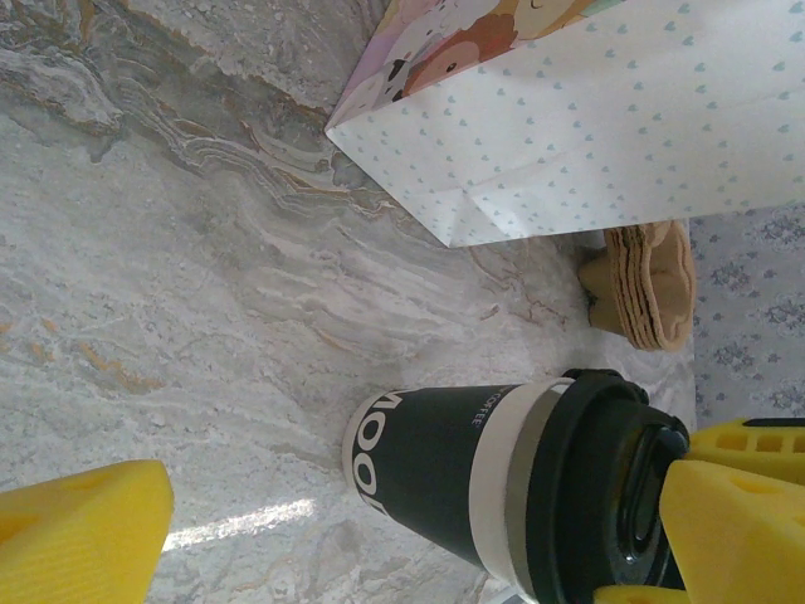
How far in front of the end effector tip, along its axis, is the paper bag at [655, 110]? 124 millimetres
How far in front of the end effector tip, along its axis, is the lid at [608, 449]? 53 millimetres
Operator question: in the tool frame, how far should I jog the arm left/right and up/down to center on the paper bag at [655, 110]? Right: 88 millimetres, up: 58 millimetres
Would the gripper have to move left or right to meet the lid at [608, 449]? Right
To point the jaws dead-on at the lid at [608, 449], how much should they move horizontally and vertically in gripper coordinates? Right: 62 millimetres, down: 38 millimetres
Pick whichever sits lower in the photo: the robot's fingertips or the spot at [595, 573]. The spot at [595, 573]
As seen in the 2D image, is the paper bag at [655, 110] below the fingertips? No
